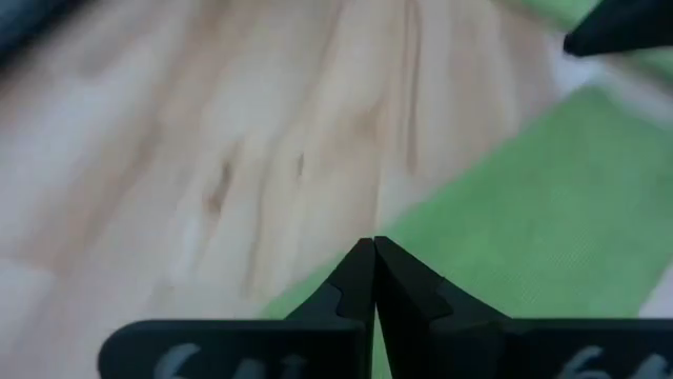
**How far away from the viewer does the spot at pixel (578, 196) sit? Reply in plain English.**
19.5cm from the camera.

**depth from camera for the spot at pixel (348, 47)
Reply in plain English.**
Roughly 24.9cm from the viewpoint.

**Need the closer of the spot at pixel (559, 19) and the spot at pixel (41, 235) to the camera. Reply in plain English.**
Should be the spot at pixel (41, 235).

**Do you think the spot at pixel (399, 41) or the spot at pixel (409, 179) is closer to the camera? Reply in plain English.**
the spot at pixel (409, 179)

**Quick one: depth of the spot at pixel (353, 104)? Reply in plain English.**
21.5cm from the camera.

